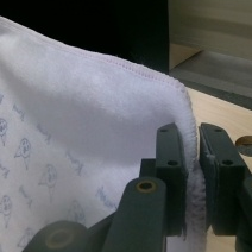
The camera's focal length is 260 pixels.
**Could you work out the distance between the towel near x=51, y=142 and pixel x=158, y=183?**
My estimate is 15.4 cm.

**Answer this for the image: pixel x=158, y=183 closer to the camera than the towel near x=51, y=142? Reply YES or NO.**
YES

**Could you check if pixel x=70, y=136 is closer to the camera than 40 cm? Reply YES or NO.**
YES

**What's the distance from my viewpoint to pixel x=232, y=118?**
About 44.3 cm.

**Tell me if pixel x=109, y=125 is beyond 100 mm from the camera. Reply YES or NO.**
YES

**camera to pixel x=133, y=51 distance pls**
Estimated at 139.1 cm.

